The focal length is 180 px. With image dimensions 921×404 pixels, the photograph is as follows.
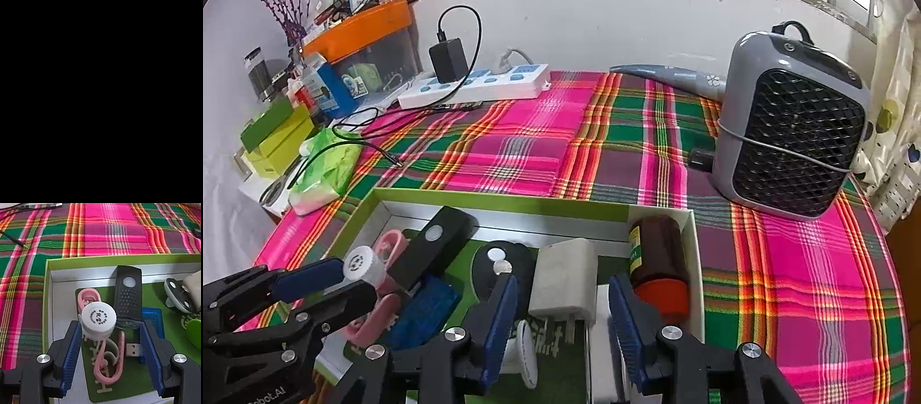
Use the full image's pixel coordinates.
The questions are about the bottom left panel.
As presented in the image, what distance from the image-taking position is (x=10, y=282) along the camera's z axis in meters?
0.187

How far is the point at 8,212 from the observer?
284mm

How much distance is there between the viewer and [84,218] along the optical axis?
27.5cm

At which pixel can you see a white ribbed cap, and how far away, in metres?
[98,318], 0.131 metres

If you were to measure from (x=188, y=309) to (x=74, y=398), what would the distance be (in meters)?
0.139

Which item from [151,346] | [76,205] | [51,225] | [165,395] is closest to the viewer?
[165,395]

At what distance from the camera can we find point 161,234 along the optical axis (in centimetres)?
25.6

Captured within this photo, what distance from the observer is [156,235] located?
9.99 inches

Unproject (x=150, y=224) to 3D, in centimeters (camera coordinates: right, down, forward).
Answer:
(9.0, -14.1, 28.4)

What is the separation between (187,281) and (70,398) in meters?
0.170

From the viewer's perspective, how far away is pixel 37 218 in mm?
271

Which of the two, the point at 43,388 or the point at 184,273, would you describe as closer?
the point at 43,388

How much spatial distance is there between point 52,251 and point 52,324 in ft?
0.358

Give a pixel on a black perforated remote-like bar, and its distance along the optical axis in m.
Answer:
(127,291), 0.164 m

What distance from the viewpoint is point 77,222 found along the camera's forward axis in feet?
0.855

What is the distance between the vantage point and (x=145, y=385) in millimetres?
137

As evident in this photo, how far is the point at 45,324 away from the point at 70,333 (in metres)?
0.037

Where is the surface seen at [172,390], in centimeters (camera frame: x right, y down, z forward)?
(3.2, 4.1, 6.8)

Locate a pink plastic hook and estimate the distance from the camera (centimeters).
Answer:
(97, 367), 12.7 centimeters

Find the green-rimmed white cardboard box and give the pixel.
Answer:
[49, 302]

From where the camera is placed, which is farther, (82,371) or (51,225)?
(51,225)
